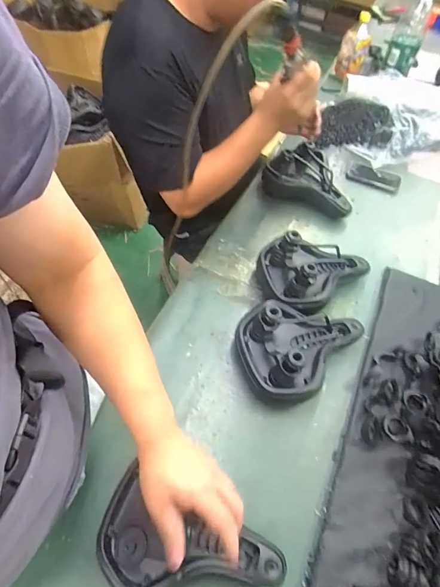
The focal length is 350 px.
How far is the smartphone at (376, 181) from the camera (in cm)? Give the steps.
Opposite edges: (348, 169), (399, 187)
Real size across the view ≈ 15.9 cm
Size in the image = √((399 - 348)² + (187 - 169)²) = 54 px
Depth = focal length × real size / size in the image = 350 × 15.9 / 54 = 103.1 cm
